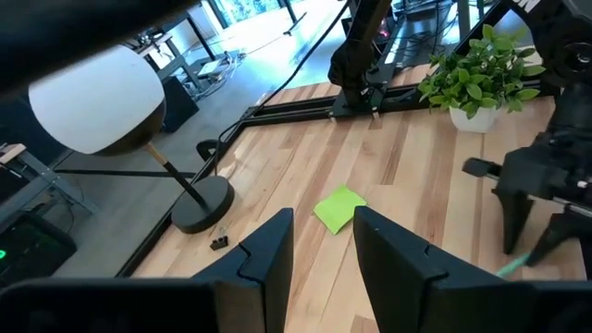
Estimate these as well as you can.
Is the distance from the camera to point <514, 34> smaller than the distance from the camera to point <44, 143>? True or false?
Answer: True
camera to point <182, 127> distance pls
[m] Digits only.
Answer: 3.46
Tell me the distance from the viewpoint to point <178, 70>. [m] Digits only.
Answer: 3.81
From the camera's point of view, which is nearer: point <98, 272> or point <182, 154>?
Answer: point <98, 272>
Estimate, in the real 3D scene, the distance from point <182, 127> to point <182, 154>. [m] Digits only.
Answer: 0.66
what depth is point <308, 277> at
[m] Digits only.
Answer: 0.45
